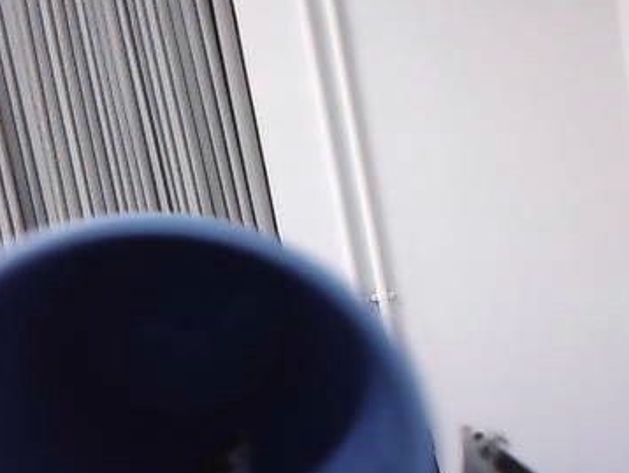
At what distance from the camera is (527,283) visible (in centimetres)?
130.9

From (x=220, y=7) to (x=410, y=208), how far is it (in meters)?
0.502

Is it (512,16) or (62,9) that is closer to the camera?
(512,16)

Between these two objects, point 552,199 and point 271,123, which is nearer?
point 552,199

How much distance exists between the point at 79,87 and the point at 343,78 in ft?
1.968

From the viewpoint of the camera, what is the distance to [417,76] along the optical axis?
1264 mm

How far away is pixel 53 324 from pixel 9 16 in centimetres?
161.8

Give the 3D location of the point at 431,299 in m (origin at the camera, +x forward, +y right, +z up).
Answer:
(1.328, 0.198, -0.107)

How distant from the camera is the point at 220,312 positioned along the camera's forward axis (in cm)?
16.5

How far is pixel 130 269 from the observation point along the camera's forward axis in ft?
0.480

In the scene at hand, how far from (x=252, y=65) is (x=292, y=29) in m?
0.131

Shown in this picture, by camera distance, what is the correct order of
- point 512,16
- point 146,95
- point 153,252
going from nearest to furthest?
point 153,252, point 512,16, point 146,95

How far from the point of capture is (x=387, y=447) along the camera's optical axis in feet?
0.401

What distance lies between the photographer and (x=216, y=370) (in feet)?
0.563

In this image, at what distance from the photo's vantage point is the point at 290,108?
1324 millimetres

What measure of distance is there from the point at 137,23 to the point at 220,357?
4.839 ft

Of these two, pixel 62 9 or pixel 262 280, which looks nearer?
pixel 262 280

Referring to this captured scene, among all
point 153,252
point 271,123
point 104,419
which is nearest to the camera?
point 153,252

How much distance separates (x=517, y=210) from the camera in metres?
1.288

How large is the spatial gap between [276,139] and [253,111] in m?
0.132

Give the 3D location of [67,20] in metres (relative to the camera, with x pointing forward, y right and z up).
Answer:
(1.598, -0.469, 0.411)

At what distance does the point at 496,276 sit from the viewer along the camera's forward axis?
4.304 ft

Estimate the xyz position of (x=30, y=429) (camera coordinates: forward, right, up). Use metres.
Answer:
(0.143, -0.051, -0.035)
